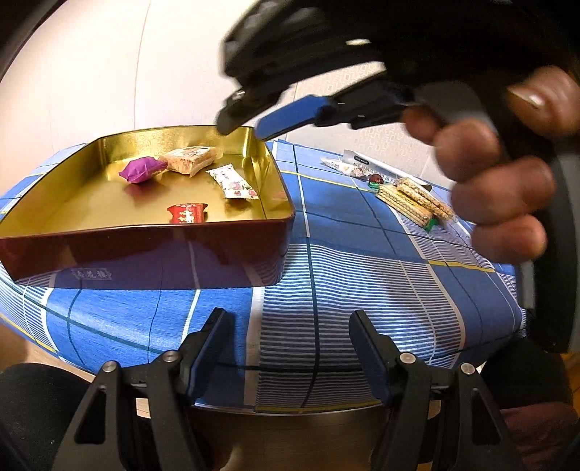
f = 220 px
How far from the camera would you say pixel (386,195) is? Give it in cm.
29.7 centimetres

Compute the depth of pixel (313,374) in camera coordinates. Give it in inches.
4.6 inches

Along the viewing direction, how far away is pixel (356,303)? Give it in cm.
15.1 centimetres

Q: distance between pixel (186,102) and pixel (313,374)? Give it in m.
0.558 metres

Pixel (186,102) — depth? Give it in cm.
38.8 centimetres

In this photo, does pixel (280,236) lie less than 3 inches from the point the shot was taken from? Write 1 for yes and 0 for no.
0

